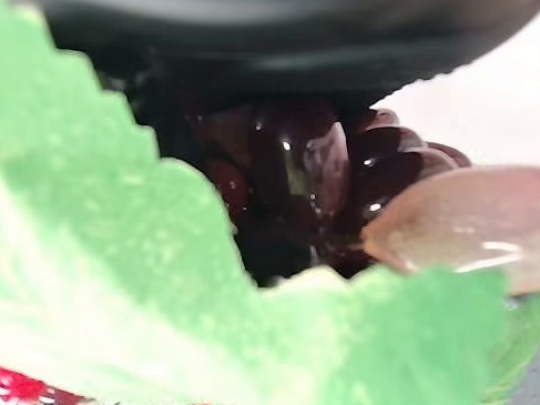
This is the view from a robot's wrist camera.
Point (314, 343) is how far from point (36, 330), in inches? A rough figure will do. 2 inches
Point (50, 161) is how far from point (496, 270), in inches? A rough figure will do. 3 inches
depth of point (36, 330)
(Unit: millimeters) 55 millimeters
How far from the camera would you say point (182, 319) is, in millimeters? 52 millimeters
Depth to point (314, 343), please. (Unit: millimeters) 57 millimeters
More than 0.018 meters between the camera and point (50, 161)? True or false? true
